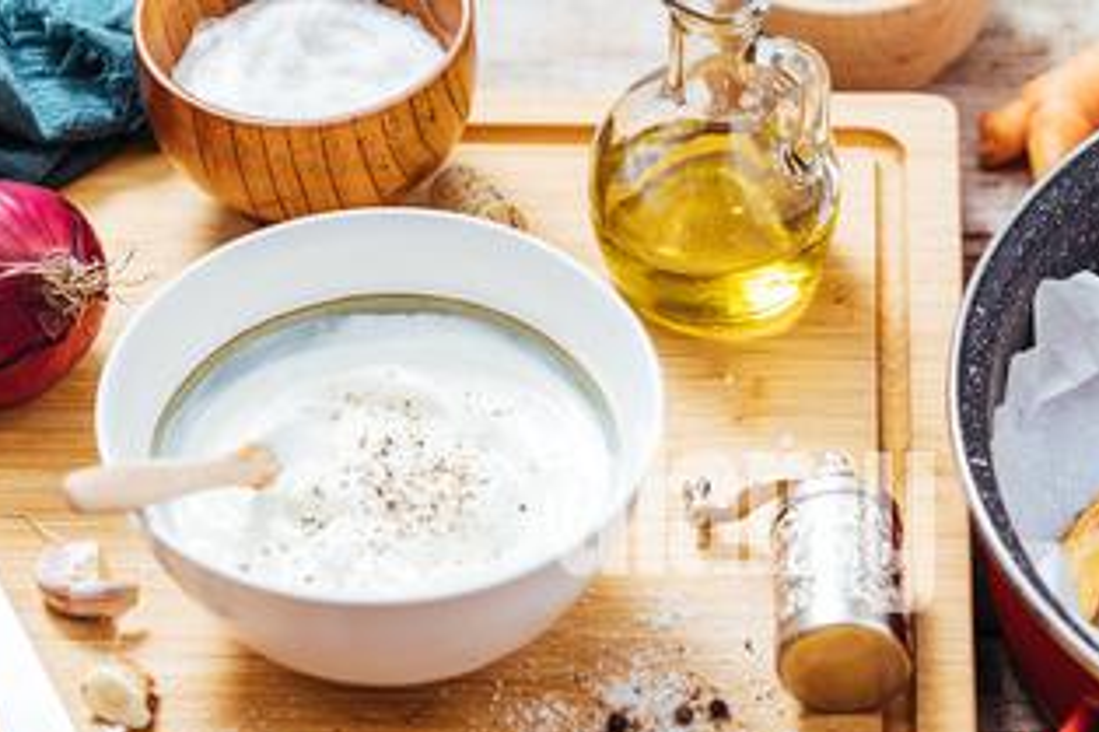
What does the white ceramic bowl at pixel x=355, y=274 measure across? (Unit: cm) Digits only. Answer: 14
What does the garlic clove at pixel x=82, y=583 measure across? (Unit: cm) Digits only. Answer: 2
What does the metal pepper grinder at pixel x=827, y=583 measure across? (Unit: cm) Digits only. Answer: 4
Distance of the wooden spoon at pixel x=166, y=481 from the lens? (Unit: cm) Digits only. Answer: 93
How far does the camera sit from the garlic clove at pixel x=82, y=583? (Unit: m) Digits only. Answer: 1.00
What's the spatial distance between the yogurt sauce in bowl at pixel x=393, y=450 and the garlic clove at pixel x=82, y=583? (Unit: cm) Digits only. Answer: 10
